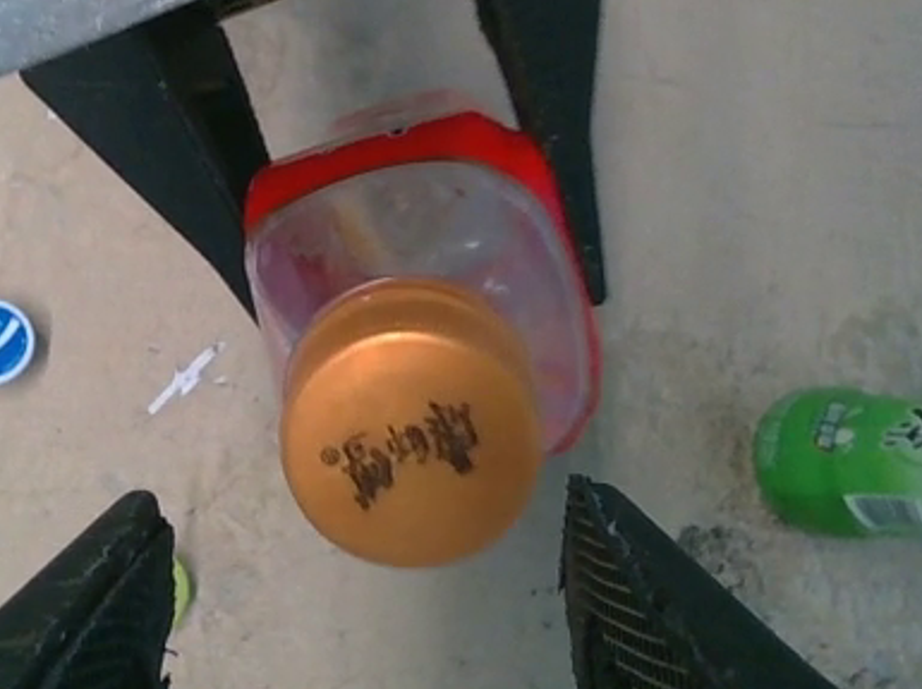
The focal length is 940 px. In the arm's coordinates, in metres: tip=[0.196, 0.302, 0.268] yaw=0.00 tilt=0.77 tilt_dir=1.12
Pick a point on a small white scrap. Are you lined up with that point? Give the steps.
Small white scrap: pixel (183, 379)
Going straight down, the gripper lands at: (346, 528)
Offset right in the image ≈ 0.033 m (measured in the arm's xy plane; from this camera angle, the point appears left of the landing spot)
Offset up in the image ≈ 0.021 m
Image right, in the arm's axes = (cos(yaw), sin(yaw)) = (cos(0.00), sin(0.00)) = (1.000, 0.000)
Image up, in the arm's axes = (-sin(yaw), cos(yaw)) = (0.000, 1.000)
Move = offset right × image right + offset up × image up = 0.033 × (1.000, 0.000) + 0.021 × (0.000, 1.000) = (0.033, 0.021) m
Target = tip + move = (0.196, 0.302) + (0.033, 0.021) = (0.229, 0.323) m
Length of the move = √(0.033² + 0.021²) = 0.039 m
Lined up (within 0.02 m)? 0.039 ≥ 0.02, so no
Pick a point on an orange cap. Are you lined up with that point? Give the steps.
Orange cap: pixel (408, 450)
Going straight down, the gripper lands at: (346, 528)
Offset right in the image ≈ 0.005 m
Offset up in the image ≈ 0.009 m
Image right, in the arm's axes = (cos(yaw), sin(yaw)) = (cos(0.00), sin(0.00)) = (1.000, 0.000)
Image up, in the arm's axes = (-sin(yaw), cos(yaw)) = (0.000, 1.000)
Move = offset right × image right + offset up × image up = 0.005 × (1.000, 0.000) + 0.009 × (0.000, 1.000) = (0.005, 0.009) m
Target = tip + move = (0.196, 0.302) + (0.005, 0.009) = (0.201, 0.311) m
Length of the move = √(0.005² + 0.009²) = 0.010 m
Lined up (within 0.02 m)? 0.010 < 0.02, so yes
